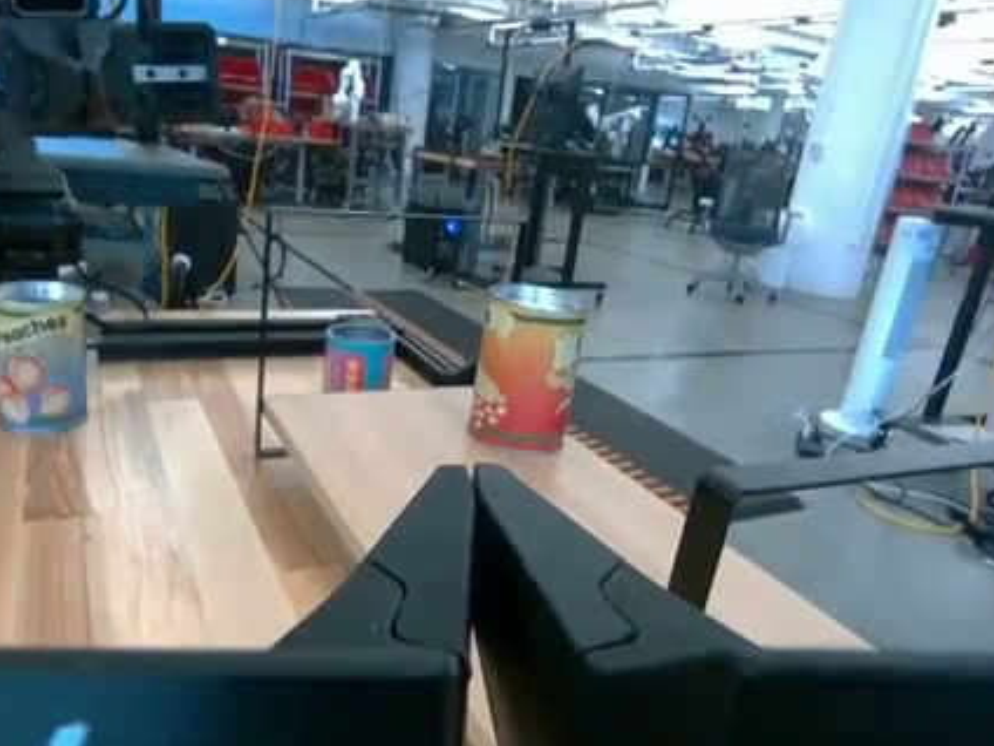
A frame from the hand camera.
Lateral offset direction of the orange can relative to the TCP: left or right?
right
